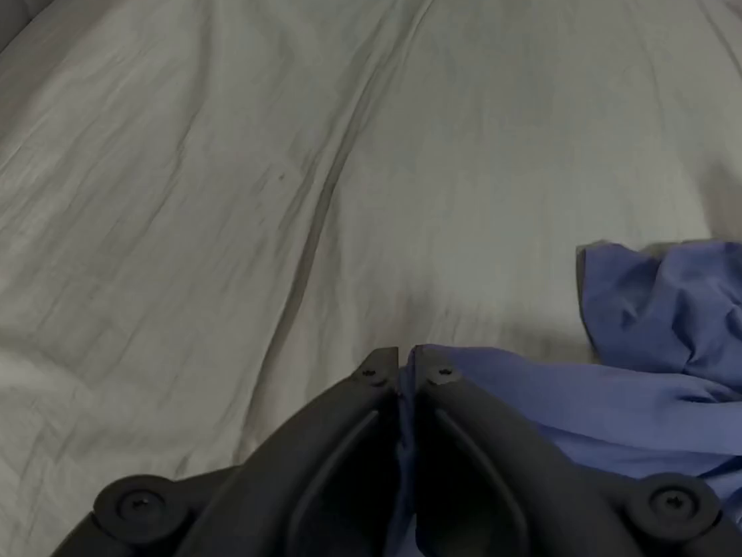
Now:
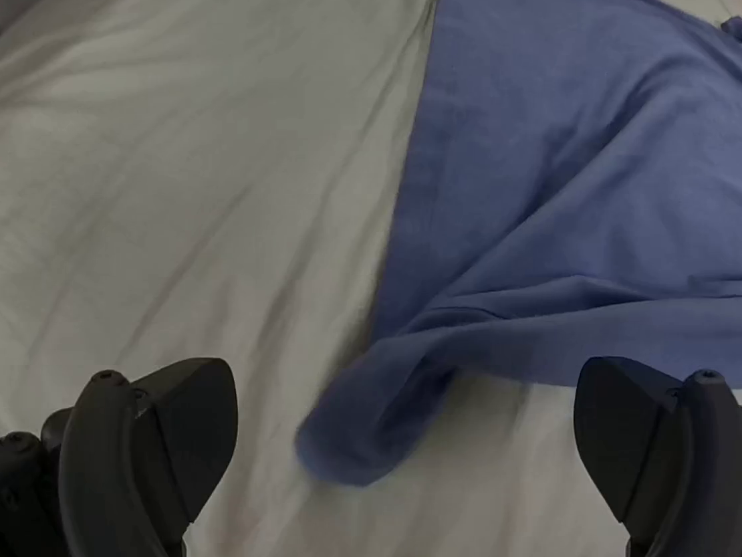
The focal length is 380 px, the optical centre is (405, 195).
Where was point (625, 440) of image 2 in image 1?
on the gripper
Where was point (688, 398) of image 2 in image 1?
on the gripper
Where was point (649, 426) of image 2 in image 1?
on the gripper
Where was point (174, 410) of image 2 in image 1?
on the gripper
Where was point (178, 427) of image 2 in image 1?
on the gripper
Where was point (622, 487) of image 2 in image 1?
on the gripper
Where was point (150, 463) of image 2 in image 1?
on the gripper
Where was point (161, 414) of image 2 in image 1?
on the gripper
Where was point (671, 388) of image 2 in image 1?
on the gripper
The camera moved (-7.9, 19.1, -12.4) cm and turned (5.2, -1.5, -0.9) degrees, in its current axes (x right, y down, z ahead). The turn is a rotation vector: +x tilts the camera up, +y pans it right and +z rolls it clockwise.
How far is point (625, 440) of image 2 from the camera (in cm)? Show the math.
Match in image 1: it moves with the camera, so can't triangulate
Depth ≈ 6.5 cm
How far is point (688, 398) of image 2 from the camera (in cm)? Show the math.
Match in image 1: it moves with the camera, so can't triangulate
Depth ≈ 5.4 cm
